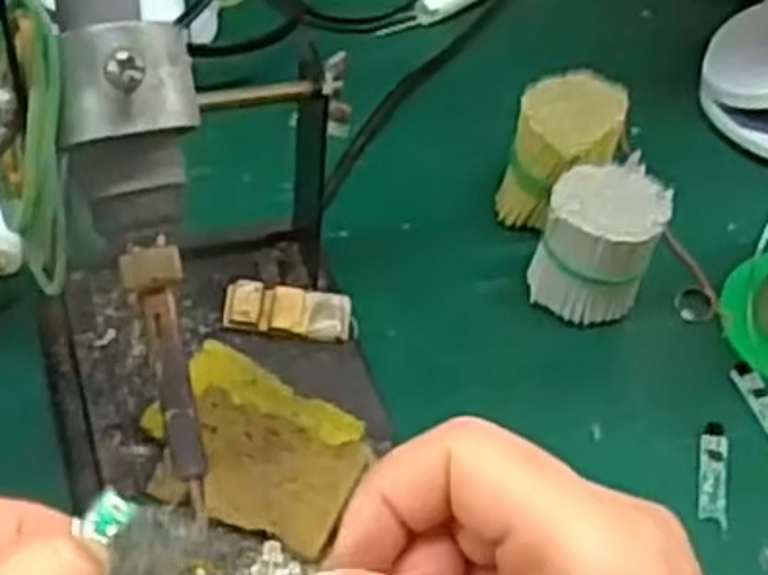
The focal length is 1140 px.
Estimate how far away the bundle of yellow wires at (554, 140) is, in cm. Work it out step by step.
Edge pixels: (579, 69), (538, 230)
Physical span ≈ 6.0 cm
Apparent span = sqrt((579 - 538)^2 + (230 - 69)^2) = 166 px
Depth = focal length * physical span / apparent span = 1140 * 6.0 / 166 = 41.2 cm
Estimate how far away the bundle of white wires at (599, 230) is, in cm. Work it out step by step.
Edge pixels: (636, 155), (564, 320)
Physical span ≈ 6.1 cm
Apparent span = sqrt((636 - 564)^2 + (320 - 155)^2) = 180 px
Depth = focal length * physical span / apparent span = 1140 * 6.1 / 180 = 38.6 cm
